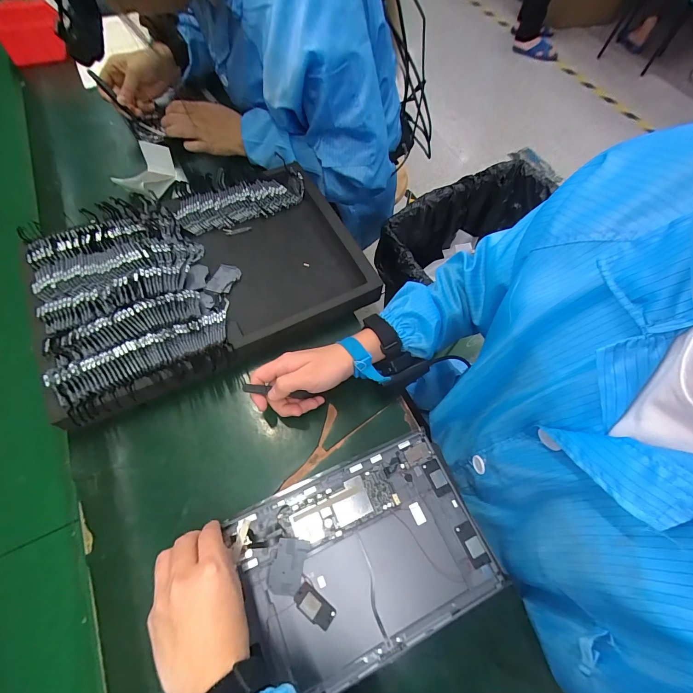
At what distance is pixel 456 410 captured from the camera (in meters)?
0.401

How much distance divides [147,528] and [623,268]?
48.7 centimetres

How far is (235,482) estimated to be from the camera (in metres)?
0.387

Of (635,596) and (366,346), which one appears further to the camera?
(366,346)

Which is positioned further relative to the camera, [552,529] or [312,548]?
[312,548]

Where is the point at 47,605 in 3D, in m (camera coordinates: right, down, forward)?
(-0.305, 0.264, 0.341)

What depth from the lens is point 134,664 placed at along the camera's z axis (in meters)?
0.307

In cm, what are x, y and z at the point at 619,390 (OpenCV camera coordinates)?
(16.8, 2.7, 20.6)

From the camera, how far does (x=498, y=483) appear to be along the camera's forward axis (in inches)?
12.74

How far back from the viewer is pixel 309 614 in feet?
1.011

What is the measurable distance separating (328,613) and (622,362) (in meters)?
0.322

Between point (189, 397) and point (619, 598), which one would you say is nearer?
point (619, 598)

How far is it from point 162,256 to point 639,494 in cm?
55.6

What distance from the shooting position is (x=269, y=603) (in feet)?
1.039

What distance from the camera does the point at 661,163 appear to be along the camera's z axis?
0.224 metres

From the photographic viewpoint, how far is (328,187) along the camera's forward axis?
62.3 cm

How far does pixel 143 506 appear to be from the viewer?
370 mm

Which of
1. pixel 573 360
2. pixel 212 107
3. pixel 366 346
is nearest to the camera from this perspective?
pixel 573 360

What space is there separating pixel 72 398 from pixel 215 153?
470 mm

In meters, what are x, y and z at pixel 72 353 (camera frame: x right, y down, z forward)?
(-0.326, 0.009, 0.399)

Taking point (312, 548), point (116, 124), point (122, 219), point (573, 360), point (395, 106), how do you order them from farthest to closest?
1. point (395, 106)
2. point (116, 124)
3. point (122, 219)
4. point (312, 548)
5. point (573, 360)

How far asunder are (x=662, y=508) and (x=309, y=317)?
37.2cm

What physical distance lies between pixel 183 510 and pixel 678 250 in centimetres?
47.4
